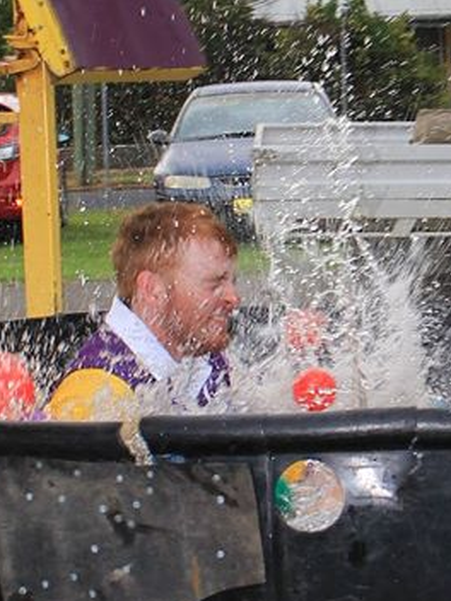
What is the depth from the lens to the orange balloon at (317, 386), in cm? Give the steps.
Edge pixels: (292, 389), (337, 389)
Physical size across the line of sight ≈ 7.7 cm
Size in the image = 337 - 292 = 45 px
Focal length ≈ 1630 px
Distance = focal length × physical size / size in the image = 1630 × 7.7 / 45 = 278.9 cm
